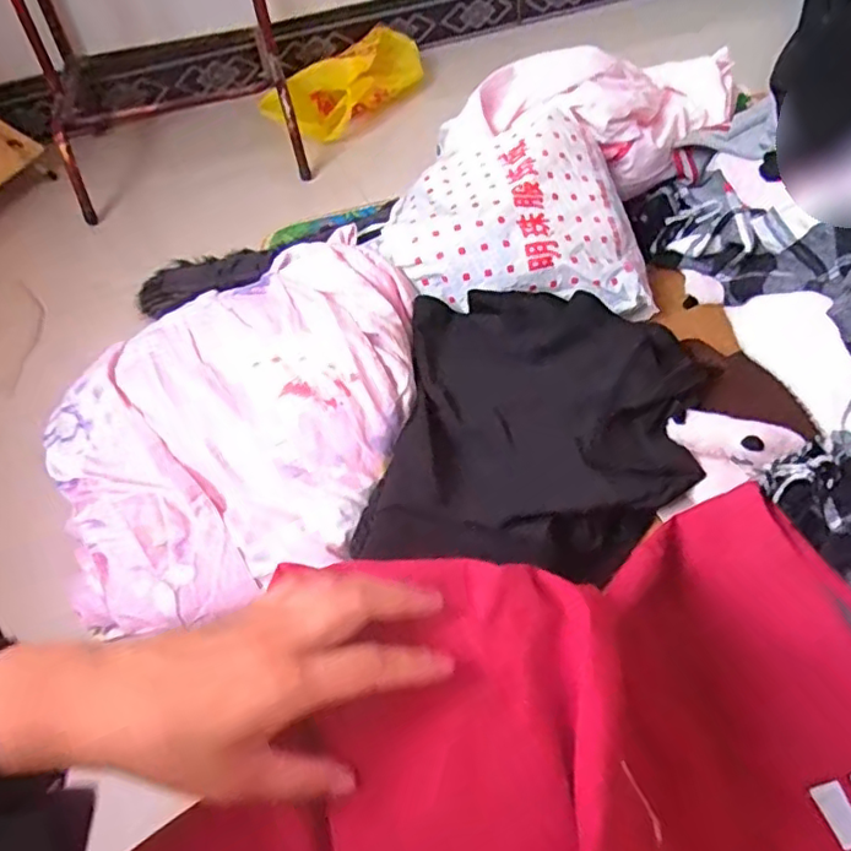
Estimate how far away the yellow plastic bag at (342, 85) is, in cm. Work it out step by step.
Opposite edges: (273, 121), (413, 40)
True span ≈ 30.5 cm
Span in pixels = √((413 − 273)² + (121 − 40)²) = 162 px
Focal length ≈ 680 px
Depth = focal length × true span ÷ span in pixels = 680 × 30.5 ÷ 162 = 128.0 cm
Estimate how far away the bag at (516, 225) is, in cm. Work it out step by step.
Opposite edges: (377, 243), (638, 243)
True span ≈ 32.5 cm
Span in pixels = 638 − 377 = 261 px
Depth = focal length × true span ÷ span in pixels = 680 × 32.5 ÷ 261 = 84.7 cm
